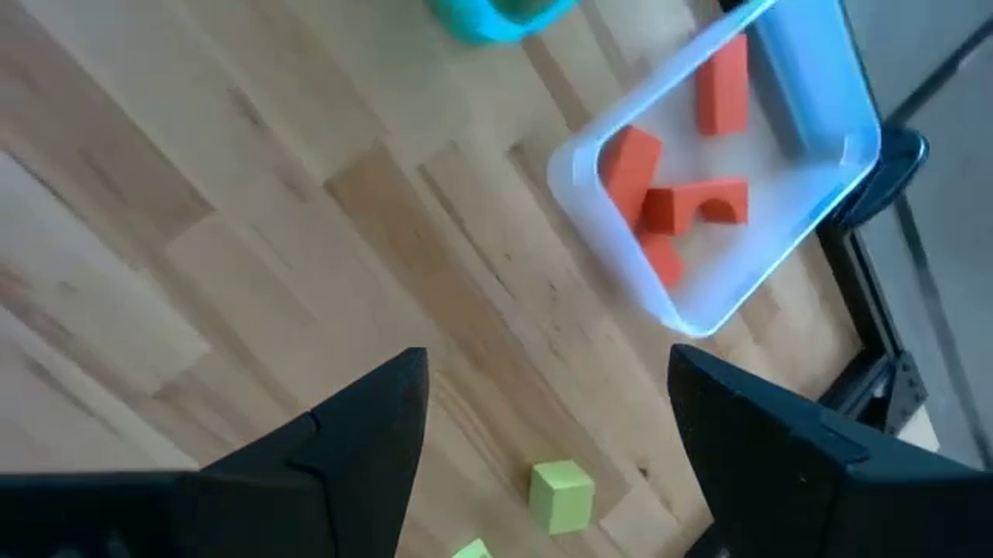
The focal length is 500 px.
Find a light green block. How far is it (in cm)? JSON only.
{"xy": [563, 487], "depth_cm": 32.7}
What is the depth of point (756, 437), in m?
0.074
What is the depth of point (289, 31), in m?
0.237
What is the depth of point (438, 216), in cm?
27.8
